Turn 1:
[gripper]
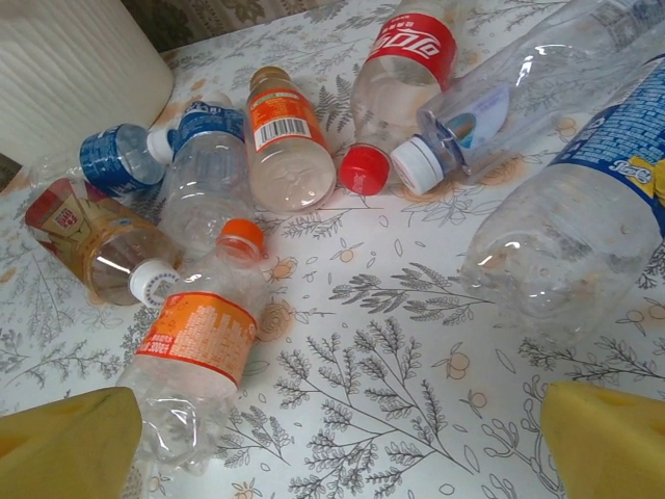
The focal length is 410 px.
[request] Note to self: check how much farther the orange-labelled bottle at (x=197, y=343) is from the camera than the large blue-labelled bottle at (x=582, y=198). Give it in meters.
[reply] 0.056 meters.
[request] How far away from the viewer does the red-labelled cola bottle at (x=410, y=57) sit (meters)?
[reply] 0.259 meters.
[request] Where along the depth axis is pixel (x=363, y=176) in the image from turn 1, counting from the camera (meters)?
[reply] 0.247 meters.
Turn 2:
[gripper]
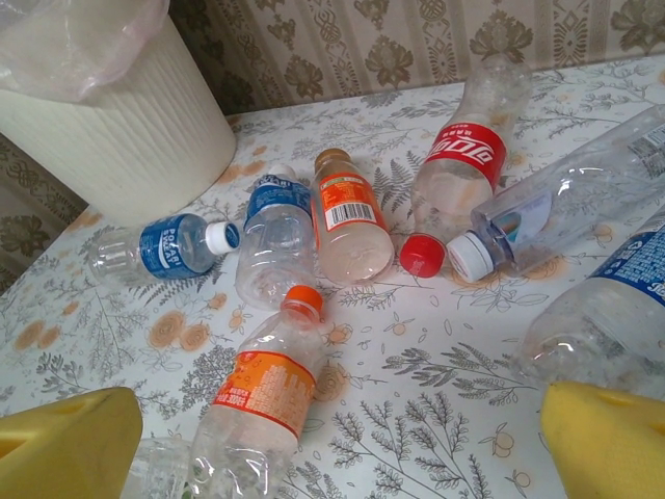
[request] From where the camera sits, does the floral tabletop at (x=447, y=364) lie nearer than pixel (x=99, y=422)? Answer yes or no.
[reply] No.
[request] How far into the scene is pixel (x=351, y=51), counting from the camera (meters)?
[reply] 0.551 meters.
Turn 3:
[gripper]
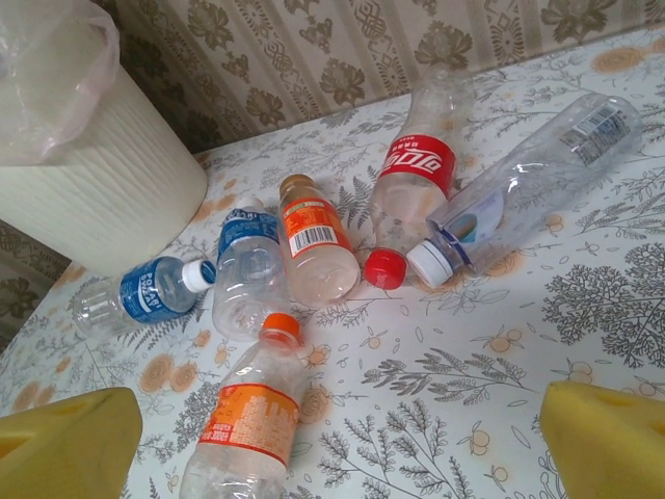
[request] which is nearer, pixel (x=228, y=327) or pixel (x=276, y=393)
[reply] Pixel (x=276, y=393).
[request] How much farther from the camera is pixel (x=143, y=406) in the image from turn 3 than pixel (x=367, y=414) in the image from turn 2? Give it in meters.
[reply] 0.111 meters.
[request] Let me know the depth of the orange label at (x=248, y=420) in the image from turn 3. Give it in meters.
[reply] 0.253 meters.
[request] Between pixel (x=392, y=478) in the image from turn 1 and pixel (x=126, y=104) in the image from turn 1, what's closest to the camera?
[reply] Pixel (x=392, y=478) in the image from turn 1.
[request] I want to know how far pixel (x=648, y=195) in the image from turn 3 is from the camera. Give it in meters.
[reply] 0.277 meters.
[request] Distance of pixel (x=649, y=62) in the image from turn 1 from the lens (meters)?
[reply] 0.189 meters.
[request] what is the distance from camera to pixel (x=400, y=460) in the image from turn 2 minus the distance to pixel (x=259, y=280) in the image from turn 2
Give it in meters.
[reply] -0.083 meters.
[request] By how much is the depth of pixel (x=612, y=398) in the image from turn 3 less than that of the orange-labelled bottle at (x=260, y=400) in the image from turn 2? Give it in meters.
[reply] 0.160 meters.
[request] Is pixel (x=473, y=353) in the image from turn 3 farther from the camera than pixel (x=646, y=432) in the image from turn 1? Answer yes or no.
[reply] Yes.
